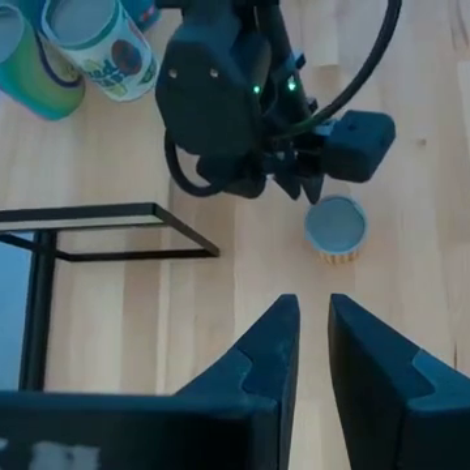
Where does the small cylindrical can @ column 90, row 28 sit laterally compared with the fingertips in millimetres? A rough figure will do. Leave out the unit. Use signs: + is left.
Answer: 156
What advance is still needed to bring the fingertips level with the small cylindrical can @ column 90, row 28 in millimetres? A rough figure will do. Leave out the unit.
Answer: 275
